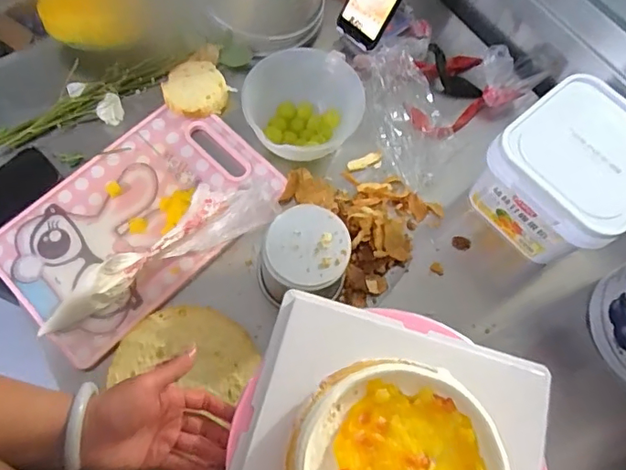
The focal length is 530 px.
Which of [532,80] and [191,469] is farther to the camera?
[532,80]

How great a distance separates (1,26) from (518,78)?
1348mm

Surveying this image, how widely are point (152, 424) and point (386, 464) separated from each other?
0.718ft

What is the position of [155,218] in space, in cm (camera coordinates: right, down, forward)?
(-20.9, -2.3, 68.4)

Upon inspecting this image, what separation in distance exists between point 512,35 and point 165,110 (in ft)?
1.770

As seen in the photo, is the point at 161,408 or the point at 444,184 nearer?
the point at 161,408

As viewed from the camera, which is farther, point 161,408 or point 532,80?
point 532,80

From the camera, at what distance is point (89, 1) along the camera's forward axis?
714 millimetres

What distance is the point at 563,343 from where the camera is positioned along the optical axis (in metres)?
0.787

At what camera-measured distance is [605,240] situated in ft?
2.027

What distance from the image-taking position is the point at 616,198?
617 mm

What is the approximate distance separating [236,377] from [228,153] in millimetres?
309

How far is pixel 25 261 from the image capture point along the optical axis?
2.130 ft

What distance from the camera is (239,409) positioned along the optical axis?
0.514 m

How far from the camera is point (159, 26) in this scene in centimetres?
72.1

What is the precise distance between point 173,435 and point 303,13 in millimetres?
594

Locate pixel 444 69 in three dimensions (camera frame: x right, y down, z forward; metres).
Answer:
(0.190, -0.245, 0.797)

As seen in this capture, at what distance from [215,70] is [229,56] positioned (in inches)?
1.78

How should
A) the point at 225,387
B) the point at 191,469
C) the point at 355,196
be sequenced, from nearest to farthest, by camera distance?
1. the point at 191,469
2. the point at 225,387
3. the point at 355,196

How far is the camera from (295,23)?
778mm

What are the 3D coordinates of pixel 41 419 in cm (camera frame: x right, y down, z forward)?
(-23.4, 15.8, 44.1)

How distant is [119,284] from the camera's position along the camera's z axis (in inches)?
24.77

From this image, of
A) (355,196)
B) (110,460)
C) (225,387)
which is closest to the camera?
(110,460)
